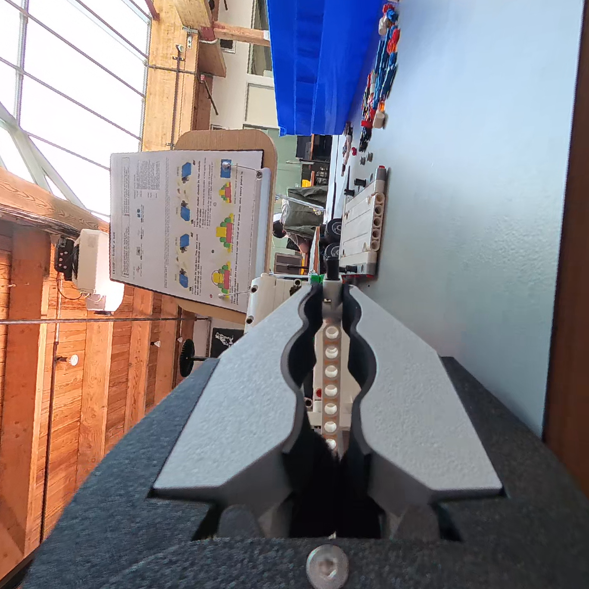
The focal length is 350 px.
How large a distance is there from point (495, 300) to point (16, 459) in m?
4.610

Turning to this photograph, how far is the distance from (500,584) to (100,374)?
216.11 inches

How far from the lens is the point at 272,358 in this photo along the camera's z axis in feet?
0.315

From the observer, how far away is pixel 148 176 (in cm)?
79.1

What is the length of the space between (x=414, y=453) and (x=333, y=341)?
72 millimetres

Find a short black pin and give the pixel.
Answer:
(331, 267)

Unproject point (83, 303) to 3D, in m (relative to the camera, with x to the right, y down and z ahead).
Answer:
(-2.586, 0.191, 4.743)

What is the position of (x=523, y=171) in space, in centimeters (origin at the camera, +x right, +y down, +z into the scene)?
(6.0, -3.1, 8.6)

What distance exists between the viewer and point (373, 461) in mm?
65

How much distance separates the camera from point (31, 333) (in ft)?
11.852

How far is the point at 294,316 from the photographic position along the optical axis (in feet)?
0.370

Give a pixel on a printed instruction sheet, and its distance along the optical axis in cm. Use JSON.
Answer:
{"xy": [184, 227], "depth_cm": 74.1}

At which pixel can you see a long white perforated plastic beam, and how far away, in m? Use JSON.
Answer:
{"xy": [331, 370], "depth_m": 0.136}

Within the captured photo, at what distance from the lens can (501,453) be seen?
2.47 inches

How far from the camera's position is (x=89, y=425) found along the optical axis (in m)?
4.736

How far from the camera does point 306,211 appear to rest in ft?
11.271
